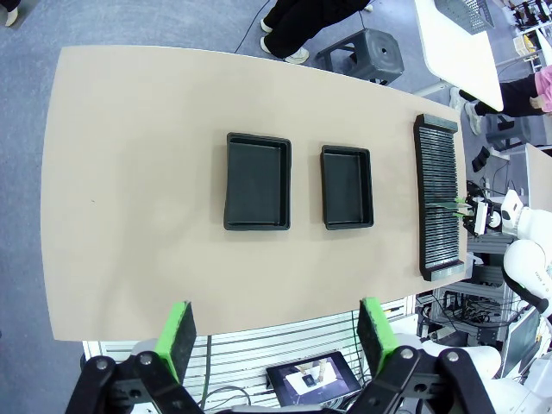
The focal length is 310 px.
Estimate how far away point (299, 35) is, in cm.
133.6
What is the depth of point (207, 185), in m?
0.600
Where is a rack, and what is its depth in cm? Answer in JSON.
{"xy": [439, 198], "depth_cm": 84.5}
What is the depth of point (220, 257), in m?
0.609
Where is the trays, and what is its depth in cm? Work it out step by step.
Location: (257, 181)
Edge pixels: (226, 181), (289, 182)
Apparent size = √((289 - 226)² + (182 - 181)²) = 63 px
Actual size ≈ 13.0 cm
Depth = focal length × actual size / apparent size = 310 × 13.0 / 63 = 64.0 cm
